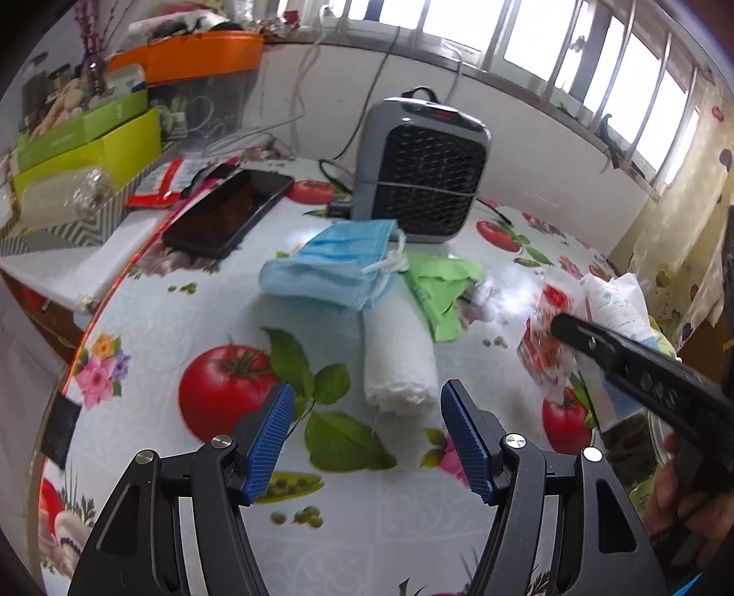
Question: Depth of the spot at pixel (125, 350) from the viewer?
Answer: 13.5 centimeters

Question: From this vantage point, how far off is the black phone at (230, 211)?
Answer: 23.6 centimeters

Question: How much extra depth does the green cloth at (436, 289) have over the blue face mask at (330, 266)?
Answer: 3.4 centimeters

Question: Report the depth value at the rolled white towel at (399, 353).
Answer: 15.3 centimeters

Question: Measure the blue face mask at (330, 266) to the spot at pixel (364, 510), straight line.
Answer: 13.4 centimeters

